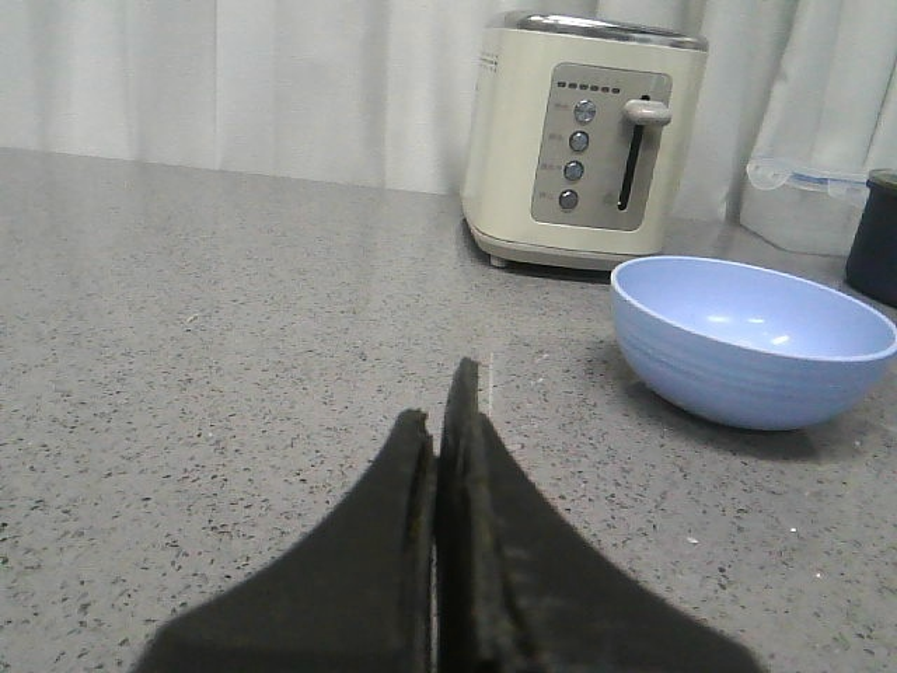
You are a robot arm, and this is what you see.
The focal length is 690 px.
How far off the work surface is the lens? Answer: 6.5 inches
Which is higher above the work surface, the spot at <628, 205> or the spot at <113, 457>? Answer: the spot at <628, 205>
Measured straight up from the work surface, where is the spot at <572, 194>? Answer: 2.6 inches
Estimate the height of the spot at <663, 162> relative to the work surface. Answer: 3.7 inches
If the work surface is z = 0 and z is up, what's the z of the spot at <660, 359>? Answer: 1.4 inches
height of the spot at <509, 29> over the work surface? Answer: 6.6 inches
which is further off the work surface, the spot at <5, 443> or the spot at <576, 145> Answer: the spot at <576, 145>
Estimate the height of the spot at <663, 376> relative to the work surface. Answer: 1.1 inches
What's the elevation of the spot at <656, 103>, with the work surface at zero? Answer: 5.3 inches
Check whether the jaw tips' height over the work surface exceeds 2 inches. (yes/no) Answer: yes
